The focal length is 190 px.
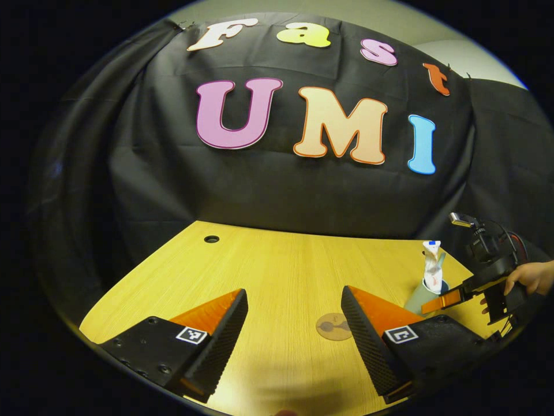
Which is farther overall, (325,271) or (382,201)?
(382,201)

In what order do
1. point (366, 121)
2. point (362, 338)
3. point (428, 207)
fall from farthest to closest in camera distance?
1. point (428, 207)
2. point (366, 121)
3. point (362, 338)

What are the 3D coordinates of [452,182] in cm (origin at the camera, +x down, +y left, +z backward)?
(-15.2, -87.9, -60.5)

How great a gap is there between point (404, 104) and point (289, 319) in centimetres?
93.3

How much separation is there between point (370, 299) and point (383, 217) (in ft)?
2.37

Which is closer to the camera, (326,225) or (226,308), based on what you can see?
(226,308)

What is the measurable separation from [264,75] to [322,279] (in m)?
0.80

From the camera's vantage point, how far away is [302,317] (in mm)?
324

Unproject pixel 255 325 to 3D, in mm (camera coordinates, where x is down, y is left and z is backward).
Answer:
(261, 49, -296)

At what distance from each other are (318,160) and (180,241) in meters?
0.58

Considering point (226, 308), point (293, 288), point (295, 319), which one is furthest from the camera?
point (293, 288)

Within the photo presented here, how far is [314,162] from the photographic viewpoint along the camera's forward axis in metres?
0.63

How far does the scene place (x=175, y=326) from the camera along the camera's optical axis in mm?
69

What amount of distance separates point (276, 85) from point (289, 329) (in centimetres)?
78.6

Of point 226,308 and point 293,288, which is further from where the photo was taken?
point 293,288

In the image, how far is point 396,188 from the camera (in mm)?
649

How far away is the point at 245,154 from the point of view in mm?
625

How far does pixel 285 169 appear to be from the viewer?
64.4 cm

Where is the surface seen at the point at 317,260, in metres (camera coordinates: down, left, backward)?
(0.190, -0.125, -0.556)

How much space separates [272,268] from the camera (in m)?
0.50

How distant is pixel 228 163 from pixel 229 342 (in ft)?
2.09

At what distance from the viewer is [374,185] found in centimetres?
65.1

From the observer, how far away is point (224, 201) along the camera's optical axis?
0.71 metres
